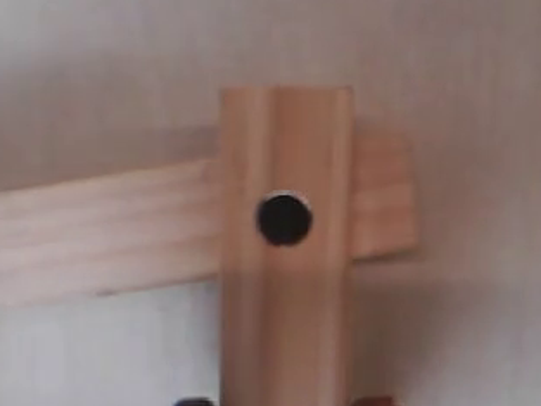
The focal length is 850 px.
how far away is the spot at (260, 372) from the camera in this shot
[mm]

104 mm

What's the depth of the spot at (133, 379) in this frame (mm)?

145 mm

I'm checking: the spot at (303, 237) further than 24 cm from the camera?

Nope

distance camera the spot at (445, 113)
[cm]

13.6 cm

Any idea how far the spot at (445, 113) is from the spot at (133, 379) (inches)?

2.7 in

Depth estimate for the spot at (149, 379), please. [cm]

14.4 cm

